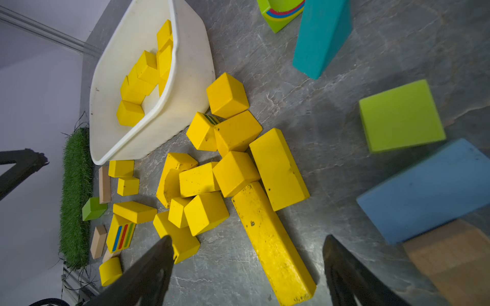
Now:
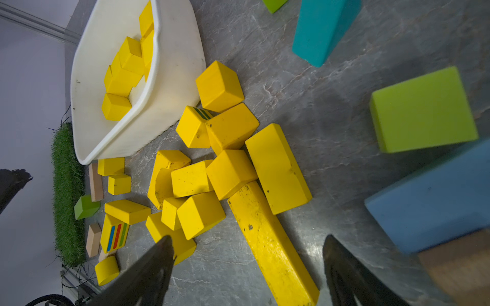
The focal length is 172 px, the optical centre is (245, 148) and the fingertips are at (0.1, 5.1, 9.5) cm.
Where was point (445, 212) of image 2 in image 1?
[425, 205]
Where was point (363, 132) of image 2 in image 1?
[354, 136]
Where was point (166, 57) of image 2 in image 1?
[181, 68]
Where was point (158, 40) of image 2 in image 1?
[176, 53]
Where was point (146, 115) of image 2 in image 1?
[160, 119]
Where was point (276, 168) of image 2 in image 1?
[277, 168]
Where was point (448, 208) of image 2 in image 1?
[427, 201]
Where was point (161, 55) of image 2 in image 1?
[178, 67]
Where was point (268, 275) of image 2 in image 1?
[268, 269]
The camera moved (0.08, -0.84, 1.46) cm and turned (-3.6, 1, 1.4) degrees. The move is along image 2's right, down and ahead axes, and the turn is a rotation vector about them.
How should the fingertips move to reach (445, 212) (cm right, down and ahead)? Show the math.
In image 1: (425, 205)
Lens distortion: small
Without the rotation = (425, 205) rotated by (3.6, -1, -1.4) degrees = (417, 188)
Disparity in x = 417 - 445 = -28 px
Pixels from centre = 417 - 245 = 172 px
Depth = (focal length * move right - pixels from centre * move ahead) / disparity = (172 * 0.08 - 172 * 1.46) / (-28) = (13.76 - 251.12) / (-28) = -237.36 / (-28) = 8.5 cm
Right of the camera: about 9.9 cm
Down from the camera: about 2.9 cm
Offset = (right, down, depth) - fingertips = (9.9, 2.9, 8.5) - (0.1, 5.1, 9.5) = (9.8, -2.2, -1.0) cm
Would closing now pinch that exact spot? no
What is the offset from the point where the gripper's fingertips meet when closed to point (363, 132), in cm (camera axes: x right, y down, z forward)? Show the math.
In image 1: (354, 136)
Lens distortion: small
Without the rotation = (354, 136) rotated by (3.6, -1, -1.4) degrees = (350, 123)
Disparity in x = 350 - 363 = -13 px
Pixels from centre = 350 - 245 = 105 px
Depth = (focal length * move right - pixels from centre * move ahead) / disparity = (172 * 0.08 - 105 * 1.46) / (-13) = (13.76 - 153.3) / (-13) = -139.54 / (-13) = 10.7 cm
Right of the camera = (x - centre x) * depth / focal length = (363 - 245) * 10.7 / 172 = 7.3 cm
Down from the camera = (y - centre y) * depth / focal length = (132 - 148) * 10.7 / 172 = -1.0 cm
Offset = (right, down, depth) - fingertips = (7.3, -1.0, 10.7) - (0.1, 5.1, 9.5) = (7.2, -6.1, 1.2) cm
Would closing now pinch that exact spot? no
